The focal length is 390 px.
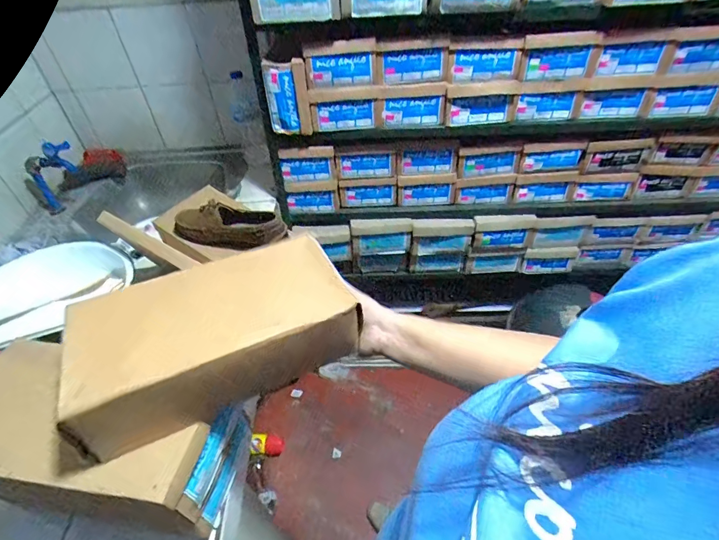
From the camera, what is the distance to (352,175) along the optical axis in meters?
1.051

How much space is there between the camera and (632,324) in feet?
0.714

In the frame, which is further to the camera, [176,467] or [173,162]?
[173,162]

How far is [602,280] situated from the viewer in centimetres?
126.4

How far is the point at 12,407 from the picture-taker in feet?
1.502

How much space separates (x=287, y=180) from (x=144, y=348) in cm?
69.1

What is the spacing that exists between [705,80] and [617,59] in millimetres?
240

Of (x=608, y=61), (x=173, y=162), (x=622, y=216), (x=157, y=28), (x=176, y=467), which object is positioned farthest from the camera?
(x=173, y=162)

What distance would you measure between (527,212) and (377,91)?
561 millimetres

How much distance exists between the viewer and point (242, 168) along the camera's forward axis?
132.0 cm

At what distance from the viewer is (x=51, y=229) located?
1.000 meters

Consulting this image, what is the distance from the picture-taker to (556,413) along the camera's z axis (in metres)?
0.207

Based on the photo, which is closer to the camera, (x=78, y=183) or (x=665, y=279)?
(x=665, y=279)

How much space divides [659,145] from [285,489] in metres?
1.465

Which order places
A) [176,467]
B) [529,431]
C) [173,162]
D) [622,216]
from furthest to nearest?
[173,162]
[622,216]
[176,467]
[529,431]

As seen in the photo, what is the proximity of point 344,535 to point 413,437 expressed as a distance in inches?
15.03

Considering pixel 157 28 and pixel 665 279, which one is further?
pixel 157 28

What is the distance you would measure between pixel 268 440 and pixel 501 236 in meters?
1.018

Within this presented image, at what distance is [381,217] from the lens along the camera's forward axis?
1.108 m

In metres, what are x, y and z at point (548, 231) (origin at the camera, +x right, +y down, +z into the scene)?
(0.547, -0.112, 1.141)

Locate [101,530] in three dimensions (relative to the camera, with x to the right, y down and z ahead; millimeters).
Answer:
(-332, 335, 508)

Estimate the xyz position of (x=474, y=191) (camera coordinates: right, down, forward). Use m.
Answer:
(0.320, -0.220, 1.101)

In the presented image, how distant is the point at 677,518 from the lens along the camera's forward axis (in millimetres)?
144
